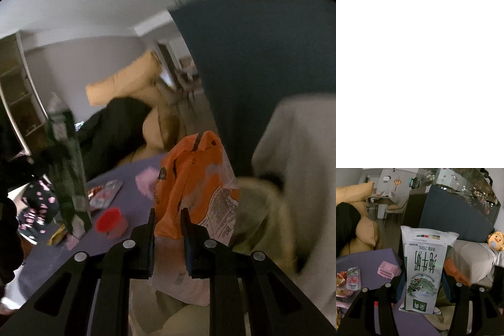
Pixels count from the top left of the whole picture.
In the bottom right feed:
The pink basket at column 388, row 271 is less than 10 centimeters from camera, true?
nope

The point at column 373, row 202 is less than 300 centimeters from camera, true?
yep

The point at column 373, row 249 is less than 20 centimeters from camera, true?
nope

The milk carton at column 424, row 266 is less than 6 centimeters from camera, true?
nope

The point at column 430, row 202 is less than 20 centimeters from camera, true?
nope

